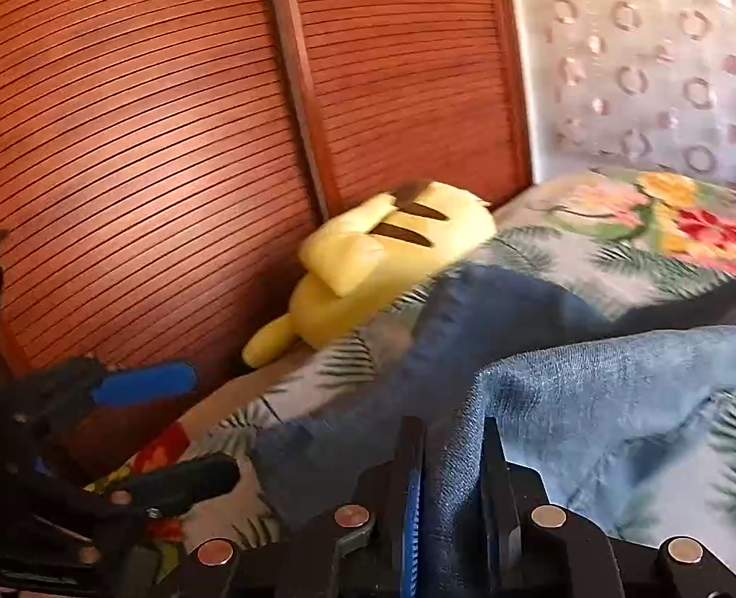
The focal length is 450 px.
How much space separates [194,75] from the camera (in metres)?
0.64

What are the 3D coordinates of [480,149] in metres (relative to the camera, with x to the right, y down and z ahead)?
(0.294, -0.411, 1.165)

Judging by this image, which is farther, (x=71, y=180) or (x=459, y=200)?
(x=459, y=200)

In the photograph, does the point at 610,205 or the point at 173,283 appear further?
the point at 610,205

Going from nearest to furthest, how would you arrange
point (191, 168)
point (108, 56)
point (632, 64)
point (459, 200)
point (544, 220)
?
1. point (108, 56)
2. point (191, 168)
3. point (459, 200)
4. point (544, 220)
5. point (632, 64)

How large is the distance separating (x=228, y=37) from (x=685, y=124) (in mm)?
1882

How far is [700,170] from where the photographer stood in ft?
5.22

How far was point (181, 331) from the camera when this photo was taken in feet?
2.44

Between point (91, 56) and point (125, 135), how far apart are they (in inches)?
5.61

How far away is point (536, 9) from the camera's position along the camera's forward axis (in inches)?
71.50

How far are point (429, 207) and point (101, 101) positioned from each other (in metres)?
0.59

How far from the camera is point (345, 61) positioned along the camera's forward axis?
32.47 inches

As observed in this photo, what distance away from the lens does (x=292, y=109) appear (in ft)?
2.56

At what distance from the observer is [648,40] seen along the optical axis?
1.49 m

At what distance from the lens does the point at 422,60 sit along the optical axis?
3.116 ft

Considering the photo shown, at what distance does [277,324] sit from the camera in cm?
83.2

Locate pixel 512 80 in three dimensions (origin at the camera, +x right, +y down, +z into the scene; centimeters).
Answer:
(39.7, -64.7, 117.3)

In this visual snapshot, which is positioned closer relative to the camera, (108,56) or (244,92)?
(108,56)

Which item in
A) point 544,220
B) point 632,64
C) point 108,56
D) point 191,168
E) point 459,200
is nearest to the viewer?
point 108,56

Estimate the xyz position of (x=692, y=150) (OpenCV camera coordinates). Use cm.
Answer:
(141.4, -70.5, 158.2)

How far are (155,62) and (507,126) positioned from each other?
97.2cm

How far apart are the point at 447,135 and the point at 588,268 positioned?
71.7cm

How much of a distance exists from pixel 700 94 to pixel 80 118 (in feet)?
6.97
